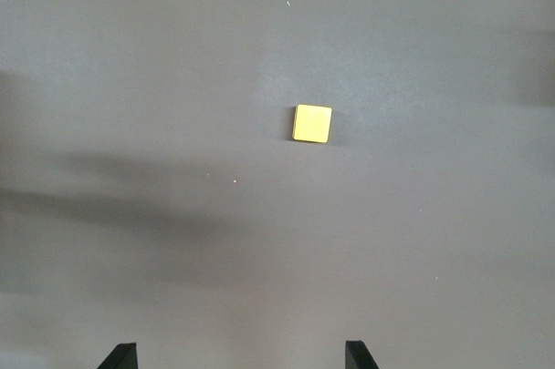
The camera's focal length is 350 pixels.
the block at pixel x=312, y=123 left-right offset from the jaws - 0.083 meters right.
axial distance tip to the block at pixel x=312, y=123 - 0.365 meters.
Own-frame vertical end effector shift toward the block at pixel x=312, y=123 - Up.
